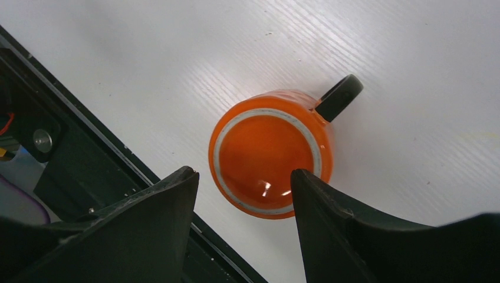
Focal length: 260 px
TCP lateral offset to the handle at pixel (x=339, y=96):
Right: 6 centimeters
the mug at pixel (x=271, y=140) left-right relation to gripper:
Right
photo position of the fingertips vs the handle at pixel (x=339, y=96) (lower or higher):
Lower
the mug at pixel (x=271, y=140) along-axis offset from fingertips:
2 centimeters
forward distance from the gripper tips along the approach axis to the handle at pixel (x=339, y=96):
4 centimeters
